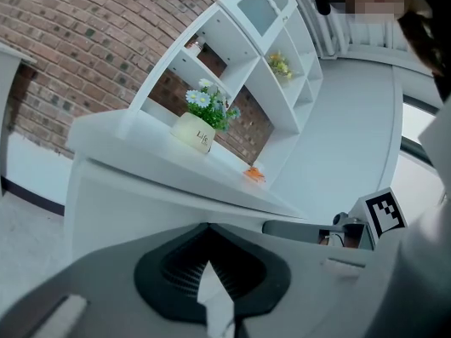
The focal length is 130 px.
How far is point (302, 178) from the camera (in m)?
1.010
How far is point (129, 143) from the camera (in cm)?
6.4
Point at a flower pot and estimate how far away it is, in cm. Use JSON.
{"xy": [190, 128], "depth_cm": 32.5}
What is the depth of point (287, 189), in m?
1.070
